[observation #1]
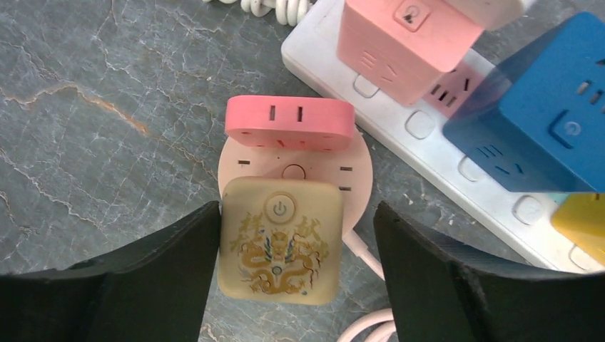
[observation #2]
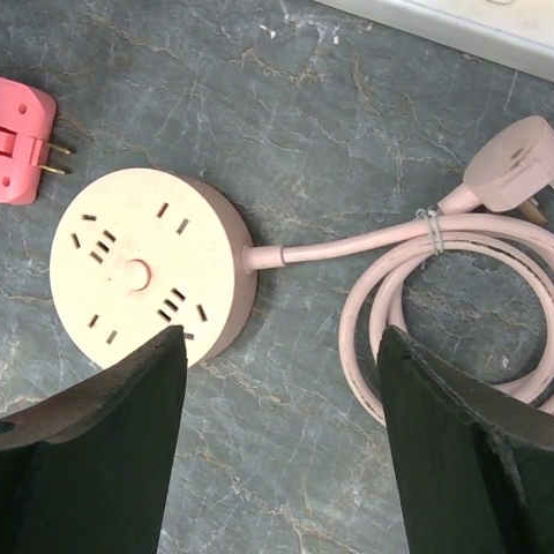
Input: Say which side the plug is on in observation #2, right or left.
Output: left
